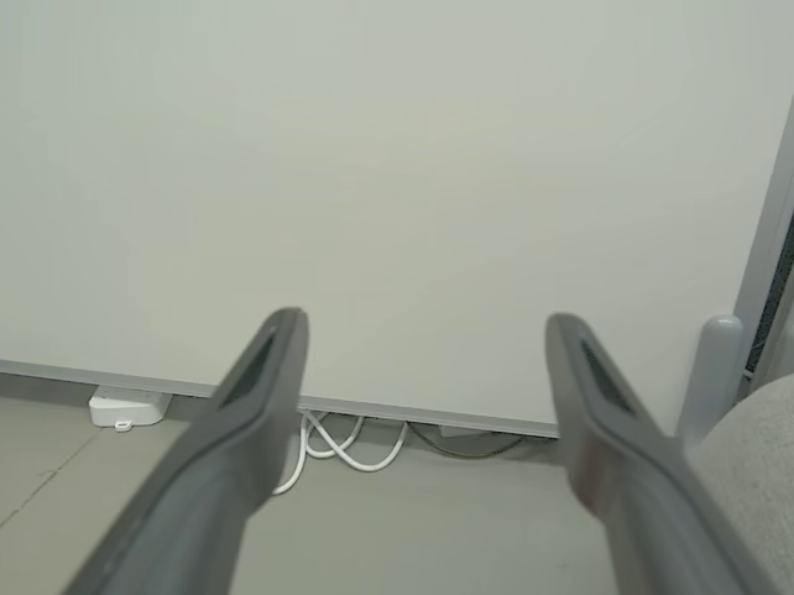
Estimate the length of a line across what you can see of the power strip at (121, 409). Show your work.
Physical size ≈ 10.1 cm
Edge pixels: (88, 406), (164, 414)
Size in the image = √((164 − 88)² + (414 − 406)²) = 76 px
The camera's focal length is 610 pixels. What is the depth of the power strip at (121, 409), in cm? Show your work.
Distance = focal length × physical size / size in the image = 610 × 10.1 / 76 = 81.1 cm
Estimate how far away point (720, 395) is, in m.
0.673
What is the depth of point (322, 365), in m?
0.736
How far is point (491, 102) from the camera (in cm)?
56.7
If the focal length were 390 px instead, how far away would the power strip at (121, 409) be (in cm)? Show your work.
Distance = focal length × physical size / size in the image = 390 × 10.1 / 76 = 51.8 cm
